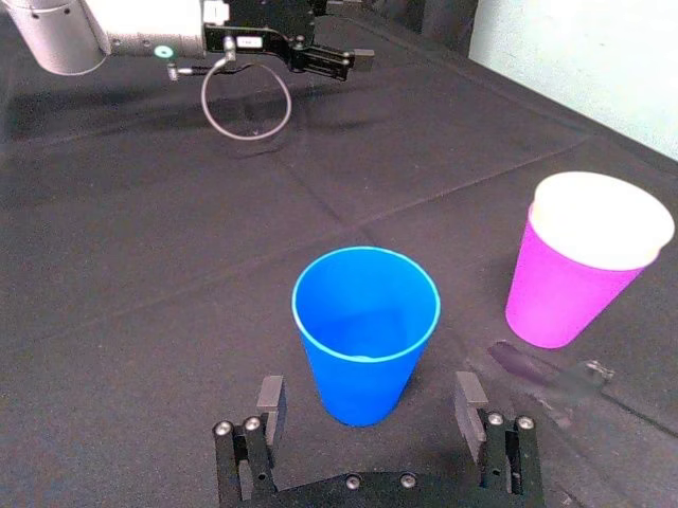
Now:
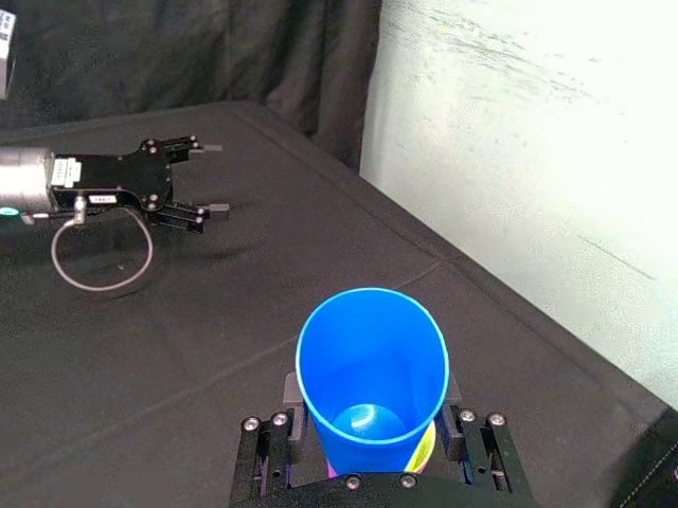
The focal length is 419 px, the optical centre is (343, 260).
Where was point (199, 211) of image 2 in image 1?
[345, 54]
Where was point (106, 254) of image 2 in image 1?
[239, 122]
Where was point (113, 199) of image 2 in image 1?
[259, 43]
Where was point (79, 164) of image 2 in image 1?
[227, 5]
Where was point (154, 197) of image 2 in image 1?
[300, 37]
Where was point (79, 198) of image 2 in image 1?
[229, 38]
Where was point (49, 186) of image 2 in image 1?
[202, 23]
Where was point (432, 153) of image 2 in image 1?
[551, 58]
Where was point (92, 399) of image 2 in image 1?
[248, 230]
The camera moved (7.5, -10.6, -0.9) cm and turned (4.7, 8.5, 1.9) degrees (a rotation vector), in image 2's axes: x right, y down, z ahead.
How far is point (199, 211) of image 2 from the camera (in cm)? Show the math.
Same point in image 1: (345, 54)
Lens distortion: small
With the camera's turn undone = (345, 54) rotated by (-4.7, -8.5, -1.9) degrees = (277, 94)
Parallax in y = 94 - 211 = -117 px
Pixels from centre = 94 - 260 = -166 px
Depth = (focal length × move down - pixels from centre × move ahead) / parallax = (419 × (-10.6) - (-166) × (-0.9)) / (-117) = (-4441.4 - 149.4) / (-117) = -4590.8 / (-117) = 39.2 cm
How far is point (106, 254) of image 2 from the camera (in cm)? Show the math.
Same point in image 1: (239, 122)
Lens distortion: small
With the camera's turn undone = (239, 122) rotated by (-4.7, -8.5, -1.9) degrees = (169, 158)
Parallax in y = 158 - 254 = -96 px
Pixels from centre = 158 - 260 = -102 px
Depth = (focal length × move down - pixels from centre × move ahead) / parallax = (419 × (-10.6) - (-102) × (-0.9)) / (-96) = (-4441.4 - 91.8) / (-96) = -4533.2 / (-96) = 47.2 cm
